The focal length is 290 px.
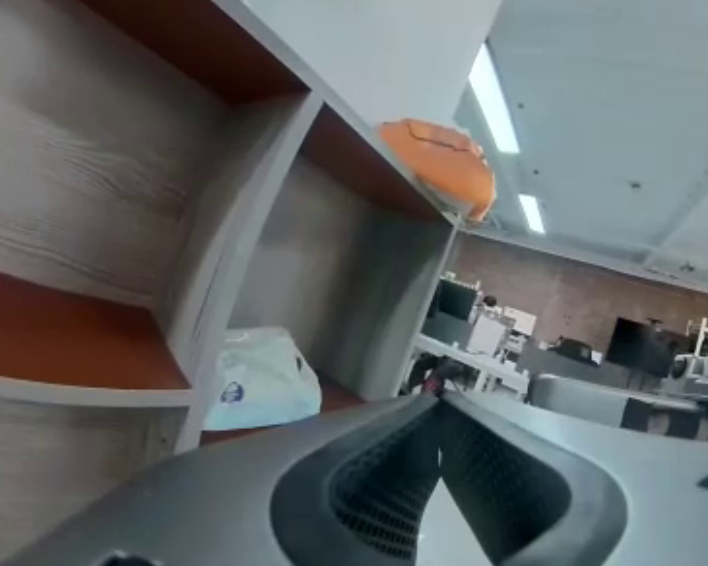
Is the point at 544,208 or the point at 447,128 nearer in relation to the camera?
the point at 447,128

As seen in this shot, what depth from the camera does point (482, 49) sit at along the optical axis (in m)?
1.162

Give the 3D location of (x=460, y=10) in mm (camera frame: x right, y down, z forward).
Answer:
(174, -537, 403)

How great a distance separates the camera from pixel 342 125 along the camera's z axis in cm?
20.4

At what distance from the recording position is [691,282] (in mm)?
2525

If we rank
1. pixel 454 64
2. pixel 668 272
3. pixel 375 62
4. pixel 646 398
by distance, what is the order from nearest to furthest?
pixel 646 398 < pixel 375 62 < pixel 454 64 < pixel 668 272

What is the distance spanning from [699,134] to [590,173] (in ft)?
4.099

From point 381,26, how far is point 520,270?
4.828 metres

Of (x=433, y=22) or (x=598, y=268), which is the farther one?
(x=598, y=268)

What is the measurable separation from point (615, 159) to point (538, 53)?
1392 millimetres

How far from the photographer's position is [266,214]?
0.608ft

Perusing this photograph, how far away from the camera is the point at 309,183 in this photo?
0.347 meters

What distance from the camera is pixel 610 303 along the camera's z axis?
11.101ft

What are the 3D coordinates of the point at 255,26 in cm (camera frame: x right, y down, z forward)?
(-6.5, -13.7, 13.0)

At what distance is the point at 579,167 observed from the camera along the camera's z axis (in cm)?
226.0

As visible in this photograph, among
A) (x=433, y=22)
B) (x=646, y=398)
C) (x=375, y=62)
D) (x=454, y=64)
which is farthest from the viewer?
(x=454, y=64)

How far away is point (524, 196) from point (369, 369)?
10.965ft

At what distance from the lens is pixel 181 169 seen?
9.72 inches

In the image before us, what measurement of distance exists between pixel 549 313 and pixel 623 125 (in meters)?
3.254

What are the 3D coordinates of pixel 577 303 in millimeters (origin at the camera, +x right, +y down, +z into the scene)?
(3416, 424, 3709)

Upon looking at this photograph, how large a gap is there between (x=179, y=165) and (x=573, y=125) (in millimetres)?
2783

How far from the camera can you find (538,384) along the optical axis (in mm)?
157

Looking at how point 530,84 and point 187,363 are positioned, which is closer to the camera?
point 187,363
